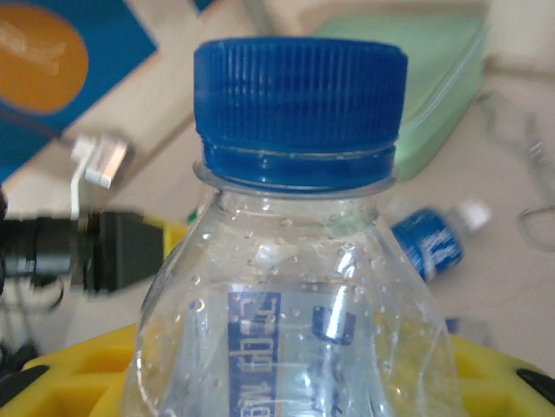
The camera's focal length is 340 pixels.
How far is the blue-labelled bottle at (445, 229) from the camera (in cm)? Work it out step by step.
Physical size ≈ 5.2 cm
Edge pixels: (432, 208), (463, 256)
Size in the image = √((463 - 432)² + (256 - 208)²) = 57 px
Depth = focal length · physical size / size in the image = 340 · 5.2 / 57 = 31.0 cm
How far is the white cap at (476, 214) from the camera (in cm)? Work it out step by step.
Physical size ≈ 2.8 cm
Edge pixels: (467, 200), (483, 225)
Size in the image = √((483 - 467)² + (225 - 200)²) = 30 px
Depth = focal length · physical size / size in the image = 340 · 2.8 / 30 = 31.7 cm
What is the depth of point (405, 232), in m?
0.319
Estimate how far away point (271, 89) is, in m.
0.062
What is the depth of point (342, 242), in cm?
7.5
